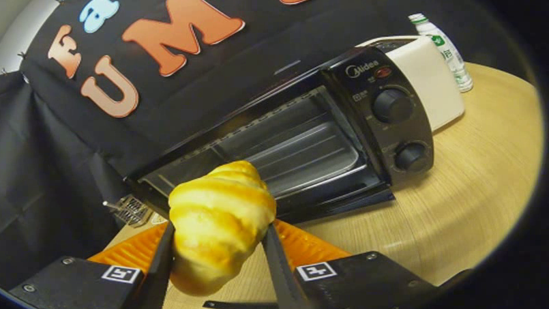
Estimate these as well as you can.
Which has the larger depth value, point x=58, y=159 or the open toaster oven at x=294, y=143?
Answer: Of point x=58, y=159 and the open toaster oven at x=294, y=143, the more distant from the viewpoint is point x=58, y=159.
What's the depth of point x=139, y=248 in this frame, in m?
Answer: Relative to the camera, point x=139, y=248 sits at a depth of 0.086 m.
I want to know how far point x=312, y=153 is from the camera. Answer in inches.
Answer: Point x=312, y=153 is at a depth of 11.4 in.
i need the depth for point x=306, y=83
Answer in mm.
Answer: From the lens, point x=306, y=83 is about 175 mm away.
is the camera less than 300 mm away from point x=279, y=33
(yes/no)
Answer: no
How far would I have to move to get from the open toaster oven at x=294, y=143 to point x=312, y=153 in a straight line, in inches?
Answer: The Euclidean distance from the open toaster oven at x=294, y=143 to point x=312, y=153 measures 2.2 in.
